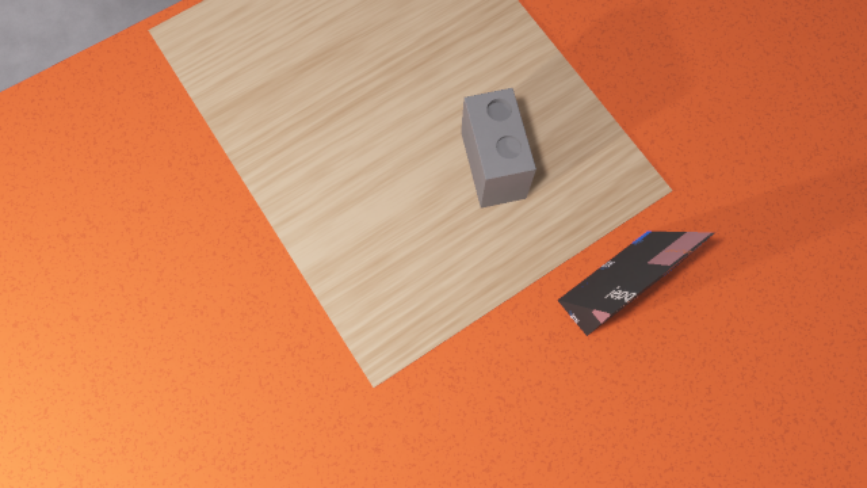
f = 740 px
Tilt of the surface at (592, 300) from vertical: 23°
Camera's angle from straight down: 17°
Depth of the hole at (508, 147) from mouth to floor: 0.4 cm
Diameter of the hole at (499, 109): 1.9 cm
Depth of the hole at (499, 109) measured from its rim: 0.6 cm
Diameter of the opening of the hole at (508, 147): 1.9 cm
